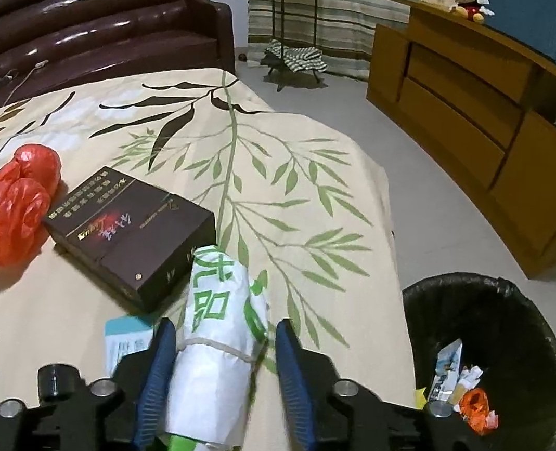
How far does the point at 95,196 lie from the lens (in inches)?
6.33

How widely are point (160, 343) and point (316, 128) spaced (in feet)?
0.728

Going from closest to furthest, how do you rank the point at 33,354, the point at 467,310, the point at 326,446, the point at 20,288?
the point at 326,446 → the point at 33,354 → the point at 20,288 → the point at 467,310

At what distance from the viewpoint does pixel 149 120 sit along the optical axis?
0.287 metres

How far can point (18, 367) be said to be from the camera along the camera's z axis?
0.104 m

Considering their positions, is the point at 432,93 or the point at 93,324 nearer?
the point at 93,324

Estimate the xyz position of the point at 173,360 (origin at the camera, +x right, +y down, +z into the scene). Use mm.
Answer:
(-36, 48, 102)

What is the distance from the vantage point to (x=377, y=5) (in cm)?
162.5

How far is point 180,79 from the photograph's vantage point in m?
0.390

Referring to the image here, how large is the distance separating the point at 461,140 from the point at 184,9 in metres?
1.795

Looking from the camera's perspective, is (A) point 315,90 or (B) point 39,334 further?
(A) point 315,90

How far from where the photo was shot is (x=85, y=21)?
1471 millimetres

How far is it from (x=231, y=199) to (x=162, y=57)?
1.635m

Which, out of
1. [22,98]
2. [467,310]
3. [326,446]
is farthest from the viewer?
[22,98]

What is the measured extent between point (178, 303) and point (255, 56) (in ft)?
7.731

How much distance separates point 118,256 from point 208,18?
1888mm

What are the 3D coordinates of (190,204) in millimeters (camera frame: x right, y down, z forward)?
(-44, -11, 157)

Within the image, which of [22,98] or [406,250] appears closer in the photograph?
[406,250]

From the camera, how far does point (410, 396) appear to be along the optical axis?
0.115 m

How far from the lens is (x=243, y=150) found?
234 mm

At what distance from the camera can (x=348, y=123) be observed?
1583 millimetres

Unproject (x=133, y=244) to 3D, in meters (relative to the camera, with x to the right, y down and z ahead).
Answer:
(-0.066, 0.008, 0.137)

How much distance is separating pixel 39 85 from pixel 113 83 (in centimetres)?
128.8
